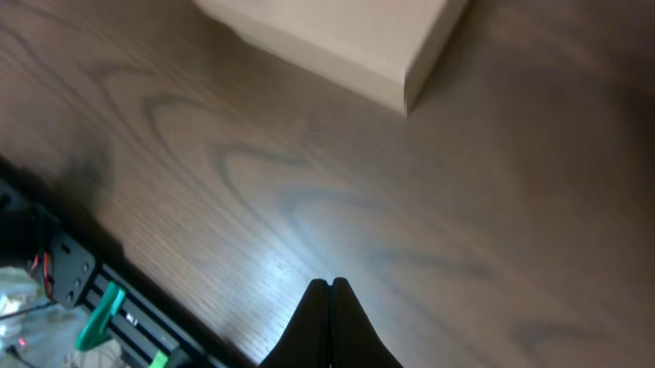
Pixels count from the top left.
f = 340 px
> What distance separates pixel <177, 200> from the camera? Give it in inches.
14.5 inches
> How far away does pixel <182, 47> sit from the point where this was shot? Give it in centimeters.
37.8 centimeters
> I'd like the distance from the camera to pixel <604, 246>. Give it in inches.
10.5 inches
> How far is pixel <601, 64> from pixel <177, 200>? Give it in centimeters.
42.0 centimeters
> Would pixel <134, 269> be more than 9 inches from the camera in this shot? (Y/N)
Y
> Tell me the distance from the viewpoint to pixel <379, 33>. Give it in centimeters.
21.8 centimeters
